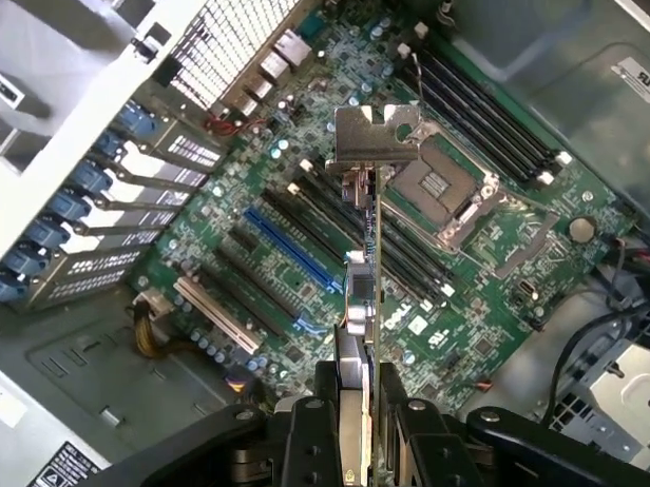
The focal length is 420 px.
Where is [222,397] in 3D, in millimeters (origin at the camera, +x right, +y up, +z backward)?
(-81, -122, -325)

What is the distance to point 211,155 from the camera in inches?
12.23

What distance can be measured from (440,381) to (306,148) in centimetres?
22.2

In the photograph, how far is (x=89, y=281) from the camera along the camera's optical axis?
29.2 centimetres

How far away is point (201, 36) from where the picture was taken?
0.218 metres

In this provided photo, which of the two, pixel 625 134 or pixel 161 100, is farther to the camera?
pixel 625 134

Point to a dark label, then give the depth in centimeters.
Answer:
(59, 472), 20.7 centimeters

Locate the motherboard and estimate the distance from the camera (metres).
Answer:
[511,245], 0.334 metres

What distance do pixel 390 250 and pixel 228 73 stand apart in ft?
0.587

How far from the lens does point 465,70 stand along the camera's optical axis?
329 millimetres

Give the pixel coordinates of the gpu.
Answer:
[367,260]

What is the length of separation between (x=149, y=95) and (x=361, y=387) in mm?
186

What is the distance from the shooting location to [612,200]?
330mm

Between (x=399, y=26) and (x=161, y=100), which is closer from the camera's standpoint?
(x=161, y=100)

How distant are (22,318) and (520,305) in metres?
0.351

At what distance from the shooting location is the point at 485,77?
328 millimetres

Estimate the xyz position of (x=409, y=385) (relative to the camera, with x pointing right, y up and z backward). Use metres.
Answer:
(0.071, -0.118, -0.343)

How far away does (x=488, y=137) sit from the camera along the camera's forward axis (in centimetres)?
32.7

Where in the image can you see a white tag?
[638, 76]

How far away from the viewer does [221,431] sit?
3.65 inches

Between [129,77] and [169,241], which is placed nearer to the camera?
[129,77]
